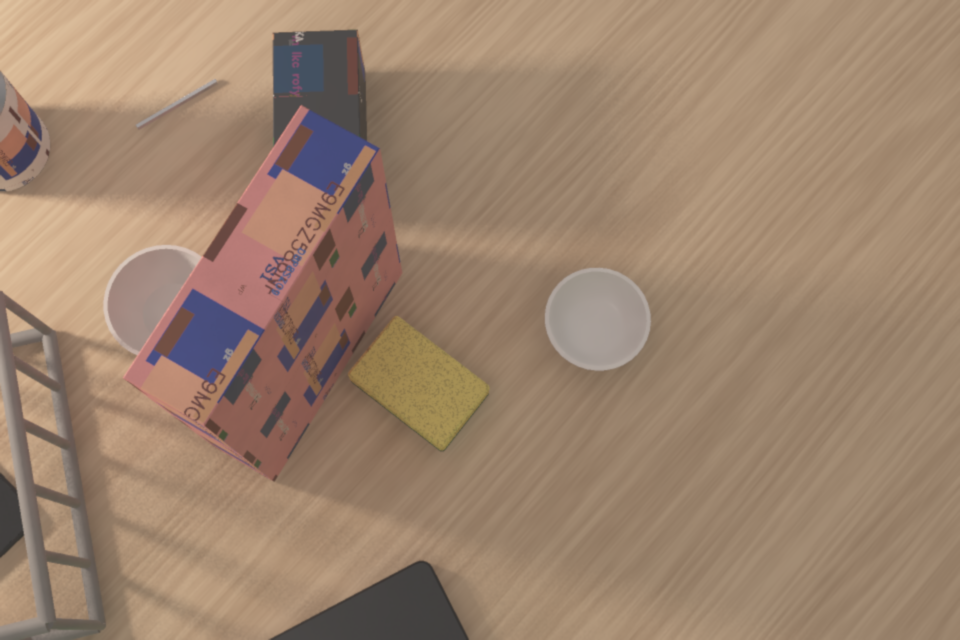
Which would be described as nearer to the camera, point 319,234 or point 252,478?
point 319,234

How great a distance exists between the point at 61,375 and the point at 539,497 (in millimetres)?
374

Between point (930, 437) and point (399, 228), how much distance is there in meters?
0.440

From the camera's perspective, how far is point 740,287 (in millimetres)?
1008

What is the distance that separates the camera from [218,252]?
2.407ft

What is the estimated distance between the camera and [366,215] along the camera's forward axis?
804 mm

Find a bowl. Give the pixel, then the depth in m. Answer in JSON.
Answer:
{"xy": [597, 319], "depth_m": 0.996}

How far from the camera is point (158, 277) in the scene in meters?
0.996

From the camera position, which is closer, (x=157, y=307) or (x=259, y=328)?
(x=259, y=328)

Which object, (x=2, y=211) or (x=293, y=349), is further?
(x=2, y=211)

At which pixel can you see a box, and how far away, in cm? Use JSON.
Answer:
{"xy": [278, 297], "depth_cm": 72.8}

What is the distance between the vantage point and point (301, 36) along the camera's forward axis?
0.972m

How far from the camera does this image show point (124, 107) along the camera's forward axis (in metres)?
1.039

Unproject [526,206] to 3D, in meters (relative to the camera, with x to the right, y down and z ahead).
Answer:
(0.037, -0.090, 1.022)

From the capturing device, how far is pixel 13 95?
945mm

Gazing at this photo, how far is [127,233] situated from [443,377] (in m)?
0.279

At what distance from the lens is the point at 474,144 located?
103.4 centimetres

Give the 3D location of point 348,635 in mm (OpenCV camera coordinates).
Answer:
(-95, 229, 930)

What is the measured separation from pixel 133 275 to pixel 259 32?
23.1 cm
